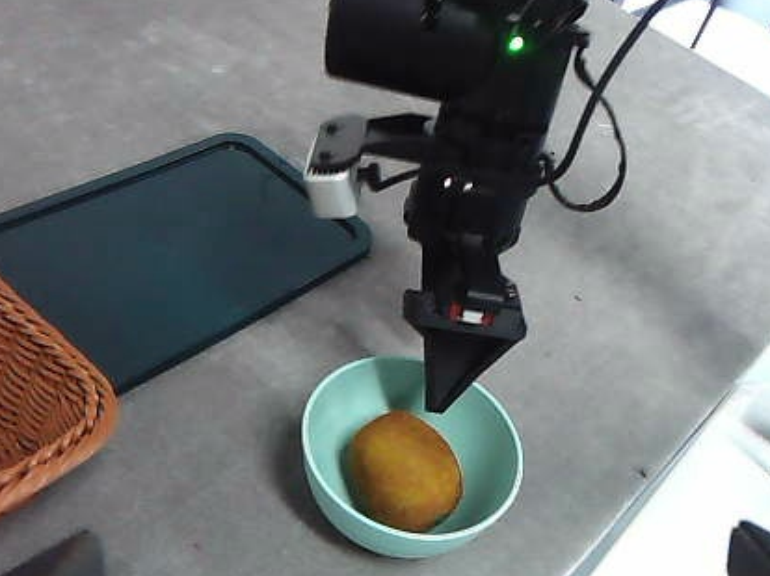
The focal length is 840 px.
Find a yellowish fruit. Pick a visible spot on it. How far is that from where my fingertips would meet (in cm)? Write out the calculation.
Where the fingertips would meet: at (426, 550), depth ≈ 12.3 cm
Yellowish fruit: at (402, 471), depth ≈ 44.4 cm
Ahead = object depth - fingertip depth = 44.4 - 12.3 = 32.1 cm
Right of the fingertips ≈ -1.0 cm
Down from the fingertips ≈ 3.6 cm
Distance = sqrt(ahead^2 + right^2 + down^2) = sqrt(32.1^2 + (-1.0)^2 + 3.6^2) = 32.3 cm
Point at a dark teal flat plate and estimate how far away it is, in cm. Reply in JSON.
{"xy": [166, 242], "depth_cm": 57.8}
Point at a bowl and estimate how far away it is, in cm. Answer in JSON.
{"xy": [322, 459], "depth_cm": 46.7}
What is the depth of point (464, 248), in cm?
42.9
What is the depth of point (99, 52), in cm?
71.6
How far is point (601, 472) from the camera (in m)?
0.536
